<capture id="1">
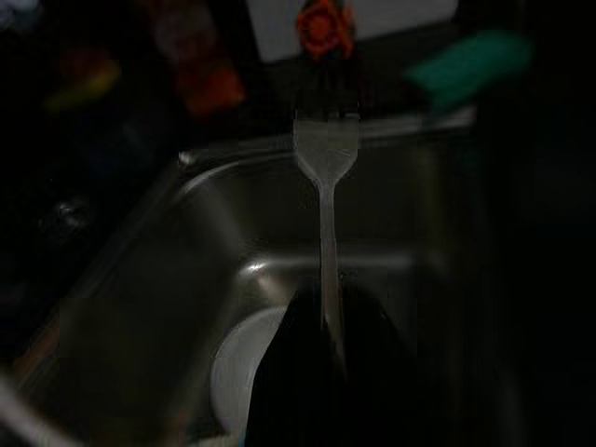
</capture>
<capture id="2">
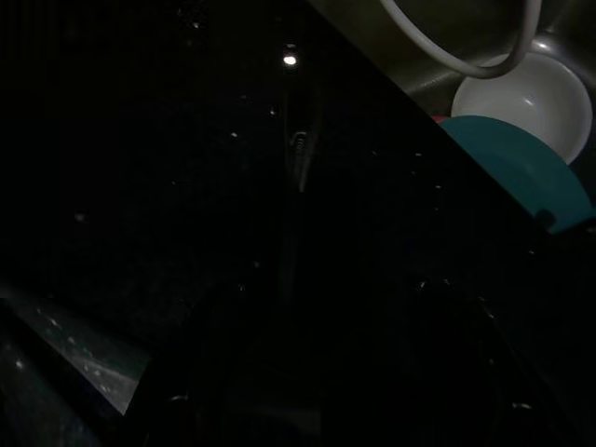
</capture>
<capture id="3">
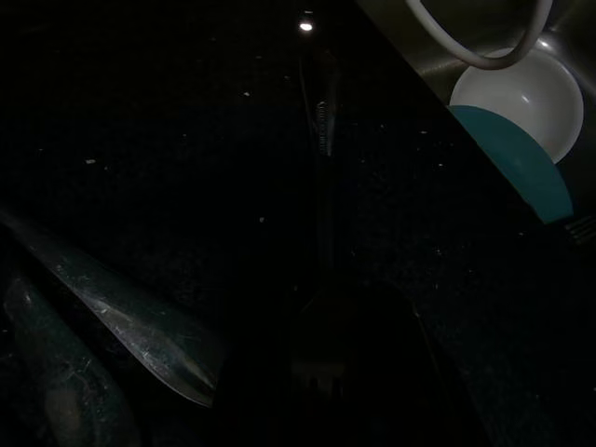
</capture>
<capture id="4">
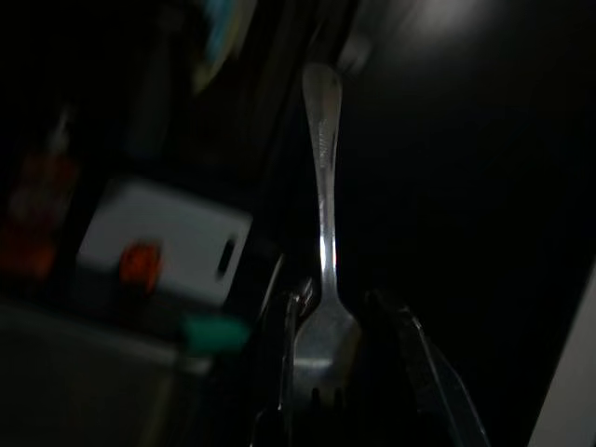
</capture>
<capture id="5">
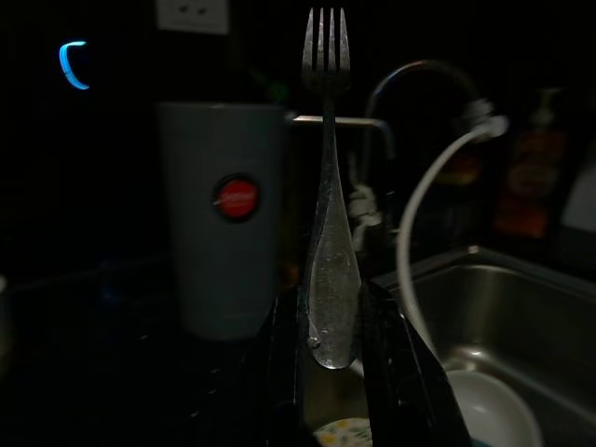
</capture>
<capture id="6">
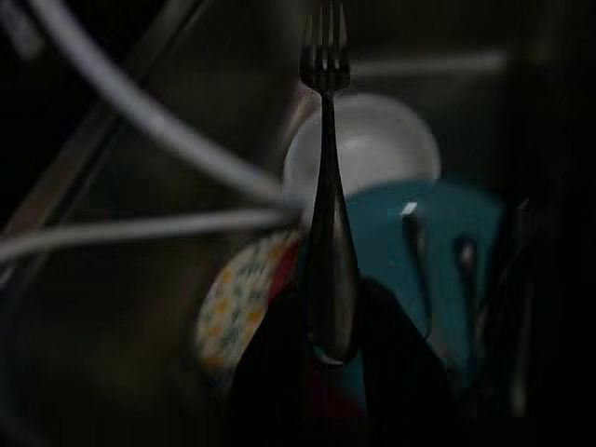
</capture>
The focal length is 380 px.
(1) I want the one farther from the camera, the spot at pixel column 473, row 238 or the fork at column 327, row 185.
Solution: the spot at pixel column 473, row 238
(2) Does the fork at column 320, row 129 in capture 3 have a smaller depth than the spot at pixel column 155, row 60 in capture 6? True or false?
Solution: true
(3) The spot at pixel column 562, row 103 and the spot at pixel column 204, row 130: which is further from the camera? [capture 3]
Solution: the spot at pixel column 562, row 103
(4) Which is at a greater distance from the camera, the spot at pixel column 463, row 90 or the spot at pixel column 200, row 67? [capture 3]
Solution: the spot at pixel column 463, row 90
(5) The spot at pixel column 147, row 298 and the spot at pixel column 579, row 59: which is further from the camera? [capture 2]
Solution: the spot at pixel column 579, row 59
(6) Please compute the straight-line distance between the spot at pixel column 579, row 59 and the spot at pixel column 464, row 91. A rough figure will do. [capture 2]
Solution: 219 mm
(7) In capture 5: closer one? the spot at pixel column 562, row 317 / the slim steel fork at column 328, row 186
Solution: the slim steel fork at column 328, row 186
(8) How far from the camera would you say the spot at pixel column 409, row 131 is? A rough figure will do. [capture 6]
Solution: 394 mm
